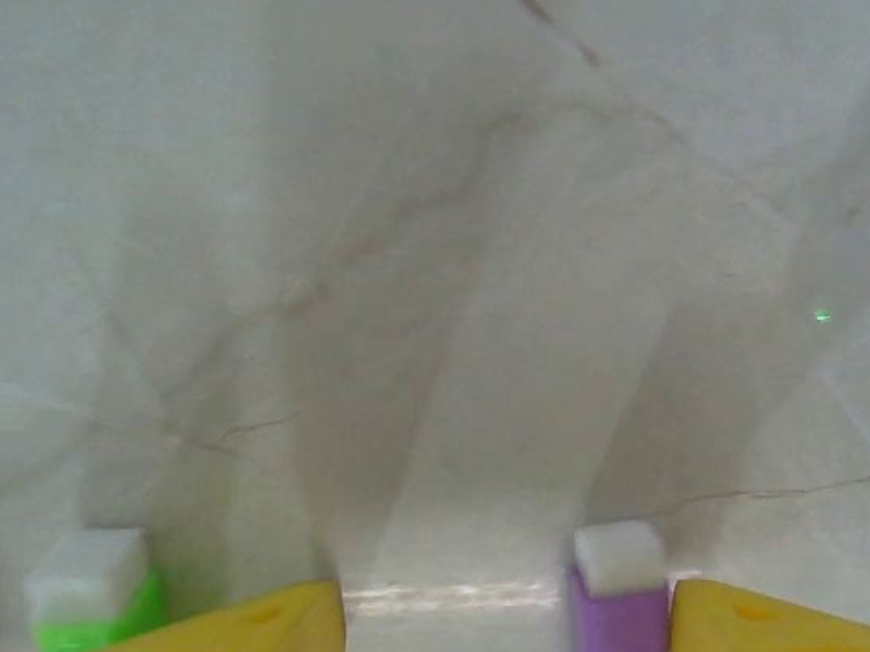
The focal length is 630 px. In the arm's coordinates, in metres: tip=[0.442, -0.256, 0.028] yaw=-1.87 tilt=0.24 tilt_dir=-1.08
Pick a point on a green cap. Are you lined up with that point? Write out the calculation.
Green cap: at (91, 608)
Where the gripper would land: (501, 597)
Gap right in the image: about -0.054 m
Gap up in the image: about 0.011 m
Image right, in the arm's axes = (cos(yaw), sin(yaw)) = (cos(-1.87), sin(-1.87)) = (-0.295, -0.956)
Image up, in the arm's axes = (-sin(yaw), cos(yaw)) = (0.956, -0.295)
Move = gap right * image right + gap up * image up = -0.054 * (-0.295, -0.956) + 0.011 * (0.956, -0.295) = (0.026, 0.048) m
Target = tip + move = (0.442, -0.256) + (0.026, 0.048) = (0.468, -0.208) m
Distance to move = sqrt(0.026^2 + 0.048^2) = 0.055 m
Lined up (within 0.02 m)? 0.055 >= 0.02, so no
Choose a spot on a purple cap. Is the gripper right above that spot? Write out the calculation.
Purple cap: at (618, 640)
Where the gripper would land: (501, 597)
Gap right in the image: about 0.014 m
Gap up in the image: about -0.002 m
Image right, in the arm's axes = (cos(yaw), sin(yaw)) = (cos(-1.87), sin(-1.87)) = (-0.295, -0.956)
Image up, in the arm's axes = (-sin(yaw), cos(yaw)) = (0.956, -0.295)
Move = gap right * image right + gap up * image up = 0.014 * (-0.295, -0.956) + (-0.002) * (0.956, -0.295) = (-0.006, -0.013) m
Target = tip + move = (0.442, -0.256) + (-0.006, -0.013) = (0.436, -0.269) m
Distance to move = sqrt((-0.006)^2 + (-0.013)^2) = 0.014 m
Lined up (within 0.02 m)? 0.014 < 0.02, so yes
